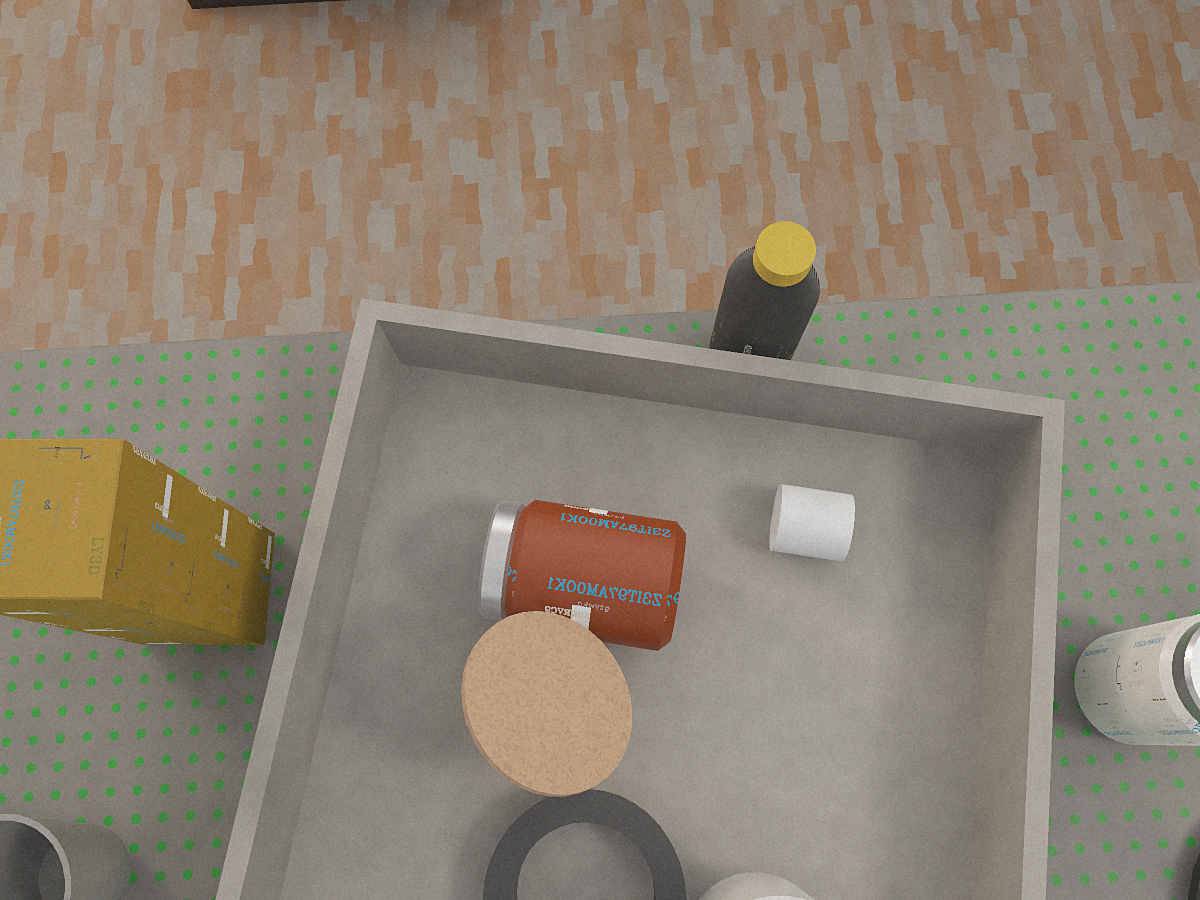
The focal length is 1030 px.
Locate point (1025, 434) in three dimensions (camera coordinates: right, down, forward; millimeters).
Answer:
(244, -9, 589)

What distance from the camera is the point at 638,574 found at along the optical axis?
21.39 inches

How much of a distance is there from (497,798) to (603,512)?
0.174 m

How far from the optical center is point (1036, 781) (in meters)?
0.514

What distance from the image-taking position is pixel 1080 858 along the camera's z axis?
0.573 metres

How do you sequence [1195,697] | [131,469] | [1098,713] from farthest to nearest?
[1098,713] → [1195,697] → [131,469]

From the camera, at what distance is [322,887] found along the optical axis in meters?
0.571

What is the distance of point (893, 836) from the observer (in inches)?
22.63

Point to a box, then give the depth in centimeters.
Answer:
(126, 547), 43.6 centimeters

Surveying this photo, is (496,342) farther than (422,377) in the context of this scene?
No

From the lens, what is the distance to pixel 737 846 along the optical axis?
57.4 cm

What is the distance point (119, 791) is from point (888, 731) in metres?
0.443

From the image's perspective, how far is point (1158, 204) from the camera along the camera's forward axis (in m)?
1.701

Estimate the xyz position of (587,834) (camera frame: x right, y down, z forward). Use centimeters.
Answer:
(-0.7, 21.6, 57.7)

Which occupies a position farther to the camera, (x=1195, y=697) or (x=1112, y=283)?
(x=1112, y=283)

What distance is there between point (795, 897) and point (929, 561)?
0.223 m

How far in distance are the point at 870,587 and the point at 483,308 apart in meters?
1.149

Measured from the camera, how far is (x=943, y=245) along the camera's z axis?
168.4 cm

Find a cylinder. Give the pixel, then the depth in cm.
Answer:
(812, 522), 58.4 cm
